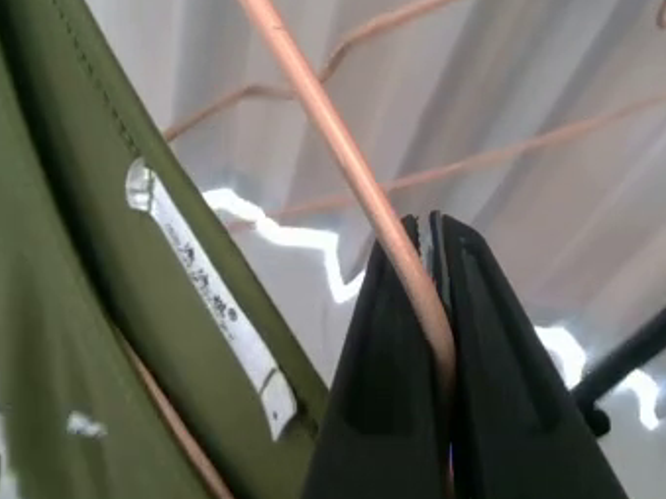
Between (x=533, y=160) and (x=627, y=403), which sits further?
(x=627, y=403)

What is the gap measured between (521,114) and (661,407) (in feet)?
2.571

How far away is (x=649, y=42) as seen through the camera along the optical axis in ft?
2.804

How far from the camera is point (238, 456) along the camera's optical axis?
0.163 metres

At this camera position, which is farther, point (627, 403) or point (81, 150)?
point (627, 403)

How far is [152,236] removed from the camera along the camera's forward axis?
161mm

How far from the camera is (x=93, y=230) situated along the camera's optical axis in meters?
0.186

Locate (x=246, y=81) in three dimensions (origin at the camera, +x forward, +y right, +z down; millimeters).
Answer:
(1175, -154, -308)

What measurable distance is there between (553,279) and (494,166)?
1.070ft

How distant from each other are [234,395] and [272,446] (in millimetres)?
16

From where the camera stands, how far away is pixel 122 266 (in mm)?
179

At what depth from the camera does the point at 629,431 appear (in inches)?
51.82

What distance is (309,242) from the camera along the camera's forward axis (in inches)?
54.98

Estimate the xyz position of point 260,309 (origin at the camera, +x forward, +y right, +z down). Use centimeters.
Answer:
(13.8, -1.5, 1.3)

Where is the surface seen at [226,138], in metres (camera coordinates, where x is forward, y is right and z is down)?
(1.281, -0.207, -0.222)

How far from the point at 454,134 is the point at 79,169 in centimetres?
95.6

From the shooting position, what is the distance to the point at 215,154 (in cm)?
130.8

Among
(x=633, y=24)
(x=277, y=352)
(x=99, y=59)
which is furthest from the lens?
(x=633, y=24)

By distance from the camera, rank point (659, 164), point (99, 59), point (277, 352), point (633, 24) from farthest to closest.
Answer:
point (659, 164) > point (633, 24) > point (99, 59) > point (277, 352)

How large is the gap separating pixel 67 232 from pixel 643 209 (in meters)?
1.069

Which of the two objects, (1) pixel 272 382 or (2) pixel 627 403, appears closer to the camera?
(1) pixel 272 382

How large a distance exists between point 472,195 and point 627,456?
2.173ft

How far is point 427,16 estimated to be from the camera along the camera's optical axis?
3.164ft
